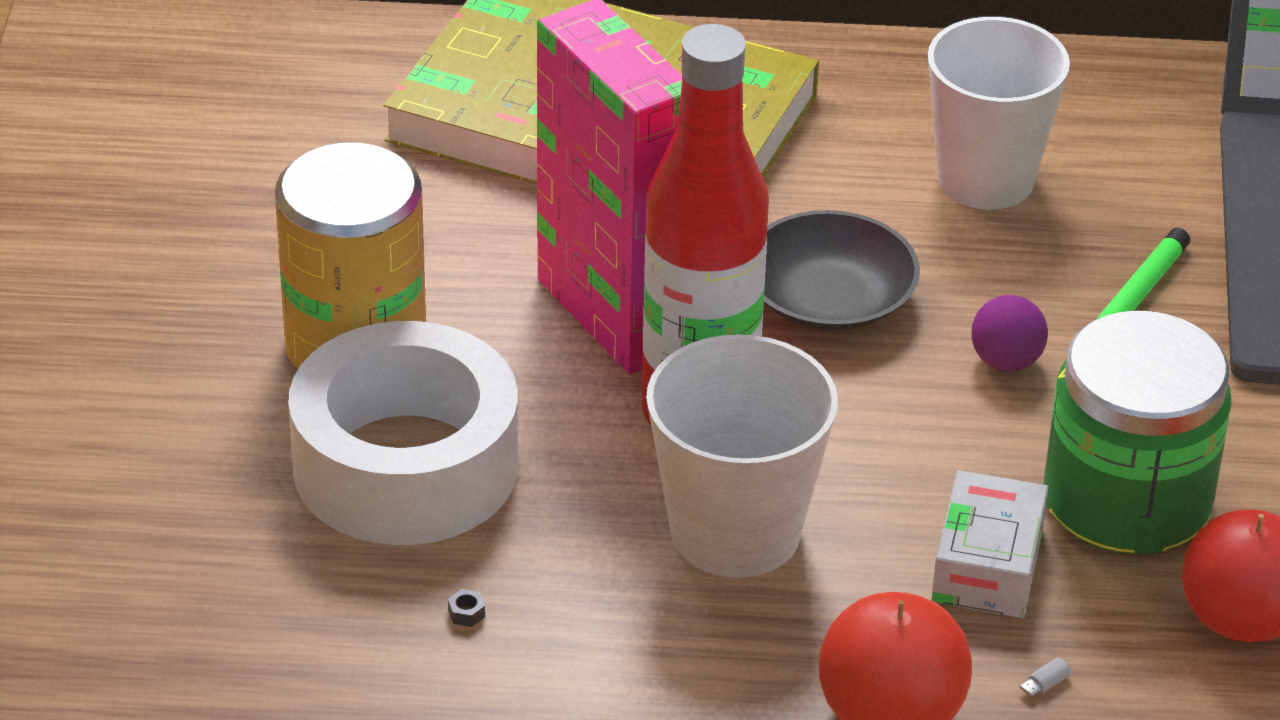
**distance camera the ball at 1009,333
A rough figure will do.**
180 cm, roughly.

**What's the distance from my viewpoint to the bowl at 837,269? A rough figure will do.**
Looks like 188 cm.

**What distance separates the bottle at 705,211 from the camera? A rough figure will do.**
169 cm, roughly.

**Please determine how far apart the bottle at 705,211 and the bowl at 837,269 are. A rough figure will do.**
Around 21 cm.

**How far away does the point at 181,675 sit from the point where this was shot? A rough figure will do.**
It's 166 cm away.

